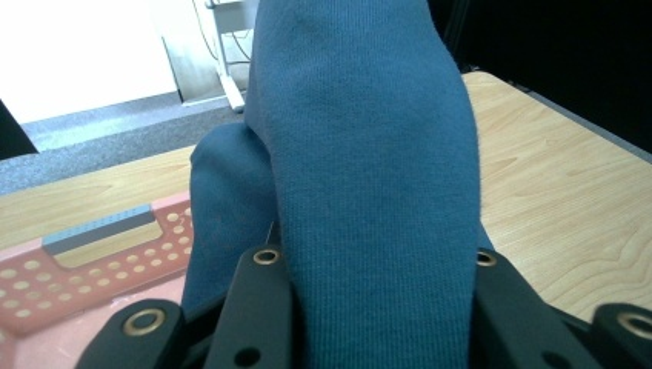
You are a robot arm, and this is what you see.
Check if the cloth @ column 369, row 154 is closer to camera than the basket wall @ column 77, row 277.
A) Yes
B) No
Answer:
A
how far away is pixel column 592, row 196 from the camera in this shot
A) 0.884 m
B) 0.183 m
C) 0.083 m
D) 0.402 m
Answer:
D
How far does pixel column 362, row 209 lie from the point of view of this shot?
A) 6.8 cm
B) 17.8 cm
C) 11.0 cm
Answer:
A
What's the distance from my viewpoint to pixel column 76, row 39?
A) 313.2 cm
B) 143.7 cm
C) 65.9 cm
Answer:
B
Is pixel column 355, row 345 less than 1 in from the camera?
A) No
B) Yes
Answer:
A
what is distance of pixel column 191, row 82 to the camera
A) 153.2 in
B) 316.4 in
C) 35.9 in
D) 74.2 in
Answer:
D
